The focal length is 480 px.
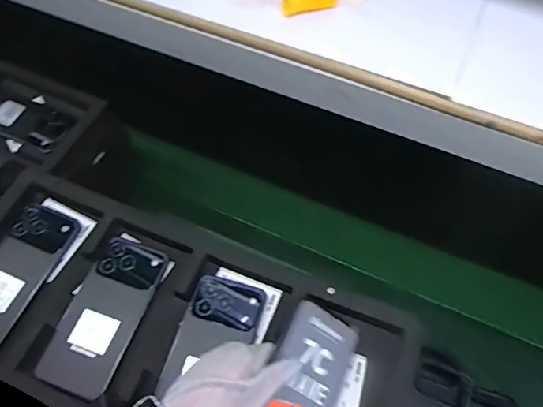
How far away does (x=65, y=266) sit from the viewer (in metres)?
0.532

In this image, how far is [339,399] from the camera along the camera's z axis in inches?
18.05

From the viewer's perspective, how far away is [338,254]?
0.926m

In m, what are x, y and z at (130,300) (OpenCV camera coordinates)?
(-0.149, 0.102, 0.505)

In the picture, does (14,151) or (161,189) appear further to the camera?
(161,189)

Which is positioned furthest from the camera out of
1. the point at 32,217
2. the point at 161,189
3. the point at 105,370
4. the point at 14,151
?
the point at 161,189

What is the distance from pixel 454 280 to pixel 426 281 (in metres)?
0.048

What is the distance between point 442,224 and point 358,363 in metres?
0.486

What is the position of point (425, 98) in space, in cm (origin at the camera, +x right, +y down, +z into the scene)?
(15.3, -10.5, 48.0)

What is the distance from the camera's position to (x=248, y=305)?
500 millimetres

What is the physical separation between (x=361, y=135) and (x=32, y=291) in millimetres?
581

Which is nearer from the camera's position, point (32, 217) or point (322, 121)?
point (32, 217)

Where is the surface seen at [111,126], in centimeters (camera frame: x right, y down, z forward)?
(-24.5, -11.8, 73.2)

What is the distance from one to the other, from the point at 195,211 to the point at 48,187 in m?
0.312

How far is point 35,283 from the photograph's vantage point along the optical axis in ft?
1.686

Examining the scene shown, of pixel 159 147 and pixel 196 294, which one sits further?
pixel 159 147

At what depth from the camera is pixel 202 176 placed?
829mm

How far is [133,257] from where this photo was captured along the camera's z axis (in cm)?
52.7

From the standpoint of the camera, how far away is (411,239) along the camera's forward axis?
2.993ft

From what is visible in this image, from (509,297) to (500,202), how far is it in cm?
16.9

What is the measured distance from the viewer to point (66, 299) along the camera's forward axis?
1.684 ft

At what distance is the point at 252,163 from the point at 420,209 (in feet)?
1.058

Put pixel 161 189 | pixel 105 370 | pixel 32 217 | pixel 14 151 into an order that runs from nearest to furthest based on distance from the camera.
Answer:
1. pixel 105 370
2. pixel 32 217
3. pixel 14 151
4. pixel 161 189
